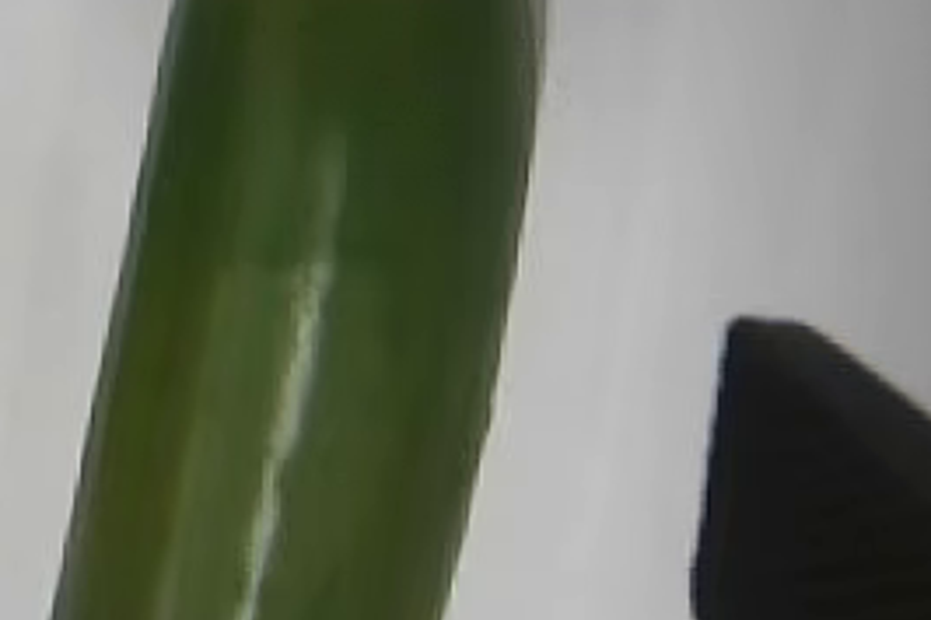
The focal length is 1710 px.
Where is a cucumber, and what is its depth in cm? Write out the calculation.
Position in the image: (299, 362)
Endpoints: (103, 371), (481, 447)
Apparent size = √((481 − 103)² + (447 − 371)²) = 386 px
Actual size ≈ 4.5 cm
Distance from the camera = focal length × actual size ÷ apparent size = 1710 × 4.5 ÷ 386 = 19.9 cm
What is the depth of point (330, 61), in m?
0.19
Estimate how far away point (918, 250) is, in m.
0.23
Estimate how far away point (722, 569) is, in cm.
11.6
